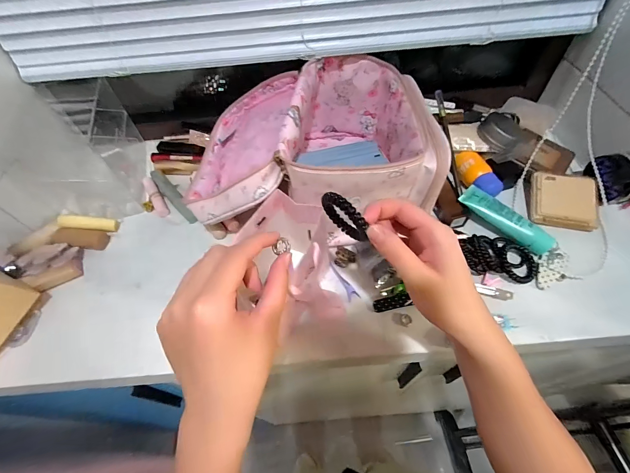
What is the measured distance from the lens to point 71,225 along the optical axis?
1.380ft

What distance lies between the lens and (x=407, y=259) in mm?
219

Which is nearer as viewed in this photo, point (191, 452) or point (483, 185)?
point (191, 452)

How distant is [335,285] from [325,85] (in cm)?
31.5

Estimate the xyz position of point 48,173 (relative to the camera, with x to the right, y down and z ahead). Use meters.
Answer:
(-0.402, -0.095, 0.456)

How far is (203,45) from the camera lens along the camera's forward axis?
1.574 feet

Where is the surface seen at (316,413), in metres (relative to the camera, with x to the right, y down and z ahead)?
(0.007, 0.701, 1.196)

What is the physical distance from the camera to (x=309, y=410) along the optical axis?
1.198 meters

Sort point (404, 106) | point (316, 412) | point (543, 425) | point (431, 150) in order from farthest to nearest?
point (316, 412) → point (404, 106) → point (431, 150) → point (543, 425)

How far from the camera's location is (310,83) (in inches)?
16.40

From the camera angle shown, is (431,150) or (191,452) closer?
(191,452)

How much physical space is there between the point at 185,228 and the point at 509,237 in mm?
443

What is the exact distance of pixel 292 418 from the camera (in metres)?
1.182

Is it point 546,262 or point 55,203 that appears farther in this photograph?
point 55,203

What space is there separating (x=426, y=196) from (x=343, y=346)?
202mm

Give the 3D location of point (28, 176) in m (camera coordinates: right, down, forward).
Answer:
(-0.404, -0.085, 0.426)

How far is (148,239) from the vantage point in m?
0.438

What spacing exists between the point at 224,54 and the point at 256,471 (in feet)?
4.254

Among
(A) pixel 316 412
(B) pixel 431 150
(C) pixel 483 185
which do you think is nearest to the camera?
(B) pixel 431 150

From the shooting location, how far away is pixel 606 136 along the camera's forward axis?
0.403 meters

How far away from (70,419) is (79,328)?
52.7cm

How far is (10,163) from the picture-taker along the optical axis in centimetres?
40.6

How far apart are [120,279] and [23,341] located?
0.121m
